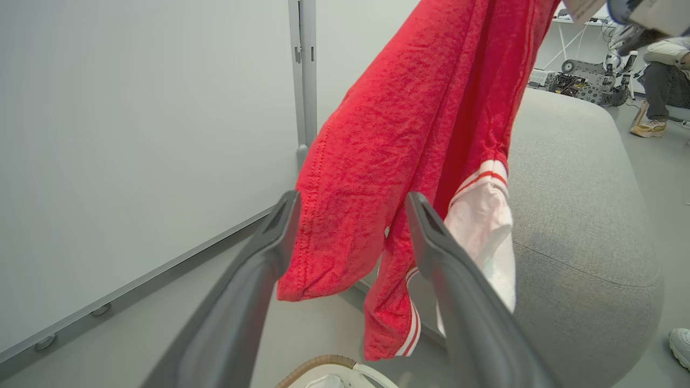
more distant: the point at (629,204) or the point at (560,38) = The point at (560,38).
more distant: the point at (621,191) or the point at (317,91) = The point at (317,91).
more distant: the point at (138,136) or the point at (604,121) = The point at (604,121).
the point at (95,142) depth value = 42.3 cm.
